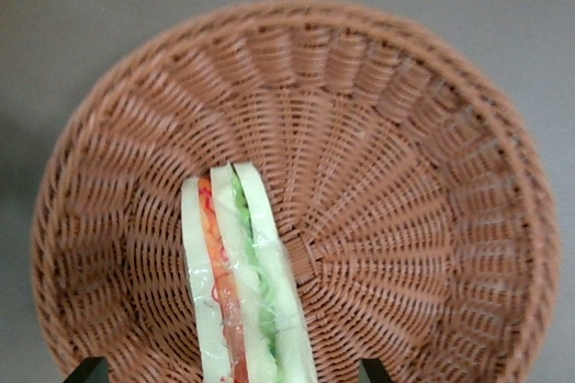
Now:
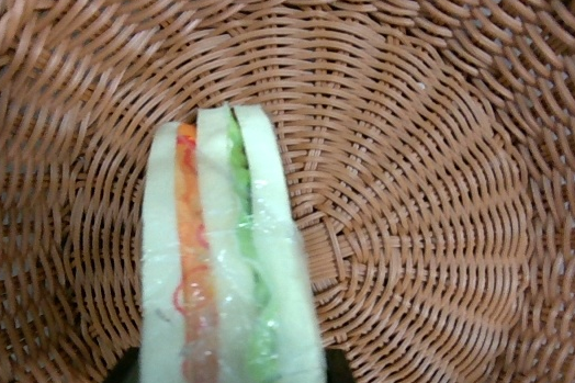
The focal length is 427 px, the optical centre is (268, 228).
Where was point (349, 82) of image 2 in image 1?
[309, 138]
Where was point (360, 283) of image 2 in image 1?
[329, 276]
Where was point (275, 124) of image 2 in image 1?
[261, 172]
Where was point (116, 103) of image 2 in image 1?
[151, 166]
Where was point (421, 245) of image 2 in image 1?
[370, 246]
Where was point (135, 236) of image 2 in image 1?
[172, 256]
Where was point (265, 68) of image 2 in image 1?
[250, 133]
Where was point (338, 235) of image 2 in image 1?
[310, 244]
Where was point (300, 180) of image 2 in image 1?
[281, 209]
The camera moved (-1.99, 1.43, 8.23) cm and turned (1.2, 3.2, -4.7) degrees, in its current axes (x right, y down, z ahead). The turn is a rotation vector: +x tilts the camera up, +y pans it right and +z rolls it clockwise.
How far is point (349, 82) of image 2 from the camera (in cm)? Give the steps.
Same point in image 1: (309, 138)
Lens distortion: small
Corrected for the turn = (309, 138) rotated by (-1.2, -3.2, 4.7) degrees = (292, 150)
Shift in y = 150 - 82 = 68 px
Pixels from centre = 150 - 228 = -78 px
Depth = (focal length · move down - pixels from centre · move ahead) / shift = (427 · 1.43 - (-78) · 8.23) / 68 = (610.61 - (-641.94)) / 68 = 1252.55 / 68 = 18.4 cm
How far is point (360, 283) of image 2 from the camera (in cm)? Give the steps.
Same point in image 1: (329, 276)
Lens distortion: small
Corrected for the turn = (329, 276) rotated by (-1.2, -3.2, 4.7) degrees = (301, 289)
Shift in x = 301 - 360 = -59 px
Pixels from centre = 301 - 268 = 33 px
Depth = (focal length · move right - pixels from centre · move ahead) / shift = (427 · (-1.99) - 33 · 8.23) / (-59) = (-849.73 - 271.59) / (-59) = -1121.32 / (-59) = 19.0 cm
